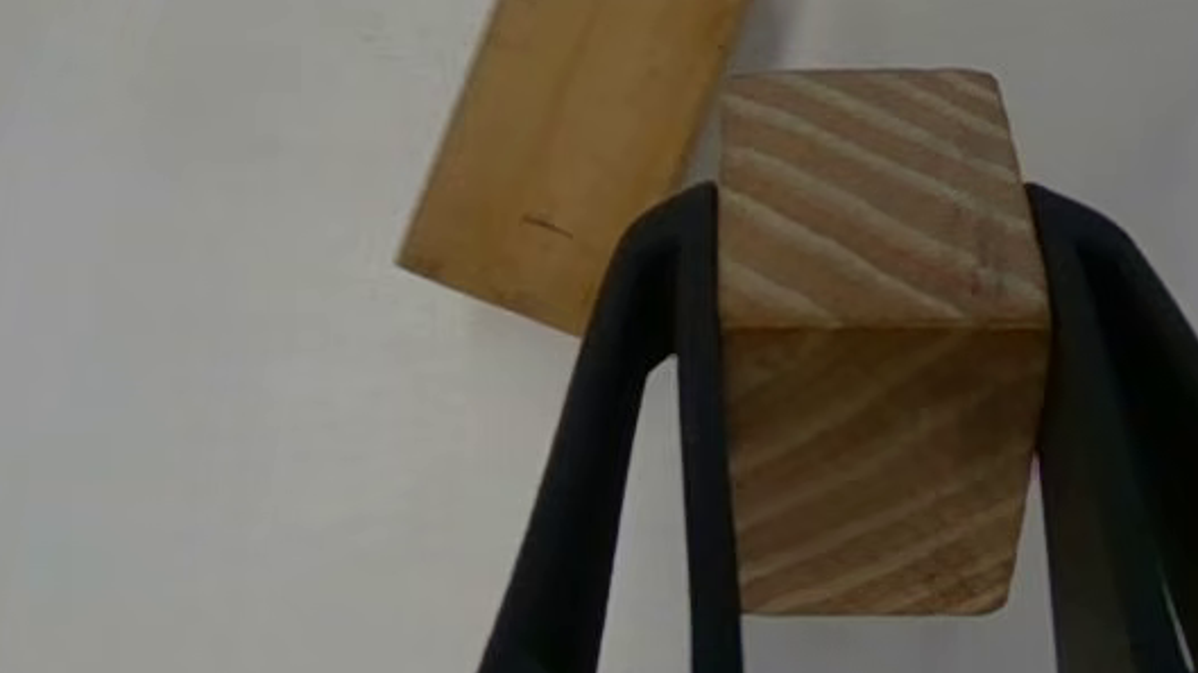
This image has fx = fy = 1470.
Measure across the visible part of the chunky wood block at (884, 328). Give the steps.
True span ≈ 4.9 cm
Endpoints: (878, 71), (892, 615)
Span in pixels = √((892 - 878)² + (615 - 71)²) = 544 px
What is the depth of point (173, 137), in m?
0.217
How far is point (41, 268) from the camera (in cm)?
21.7
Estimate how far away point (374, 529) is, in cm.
22.7
